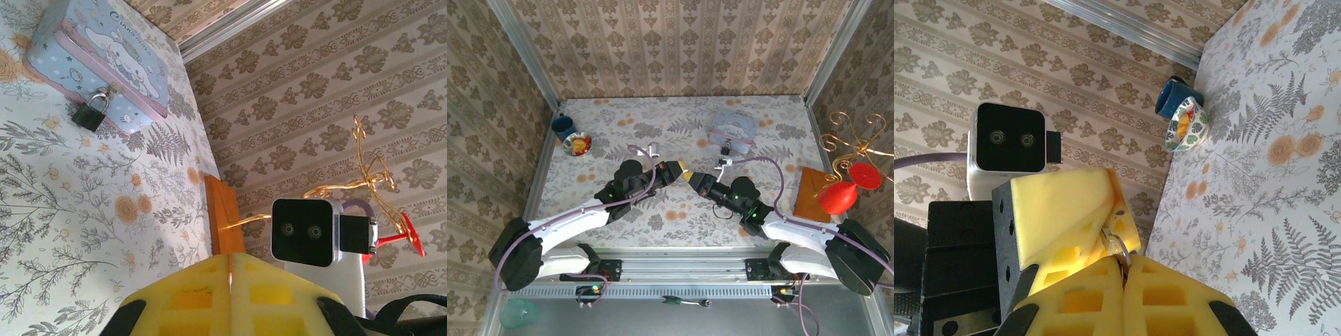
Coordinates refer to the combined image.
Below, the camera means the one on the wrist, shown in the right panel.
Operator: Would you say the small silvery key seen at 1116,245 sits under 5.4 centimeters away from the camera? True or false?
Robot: false
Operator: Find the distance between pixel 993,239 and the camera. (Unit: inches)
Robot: about 5.3 inches
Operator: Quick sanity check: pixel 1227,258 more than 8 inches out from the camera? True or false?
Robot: true
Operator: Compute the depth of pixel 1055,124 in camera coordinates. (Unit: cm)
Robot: about 72.2 centimeters
